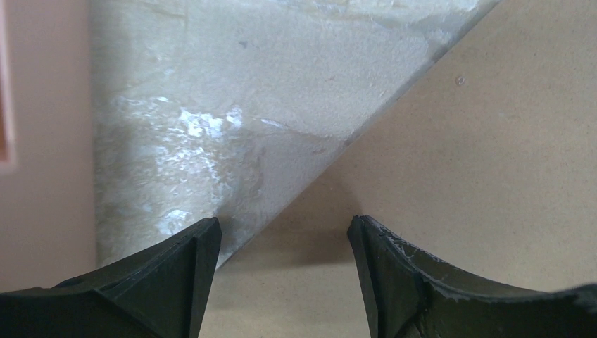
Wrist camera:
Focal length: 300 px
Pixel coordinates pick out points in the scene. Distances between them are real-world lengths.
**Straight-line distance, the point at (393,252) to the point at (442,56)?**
9.8 cm

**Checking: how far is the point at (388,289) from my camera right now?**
10.2 cm

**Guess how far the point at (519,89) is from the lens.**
14.4 cm

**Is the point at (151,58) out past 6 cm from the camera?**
yes

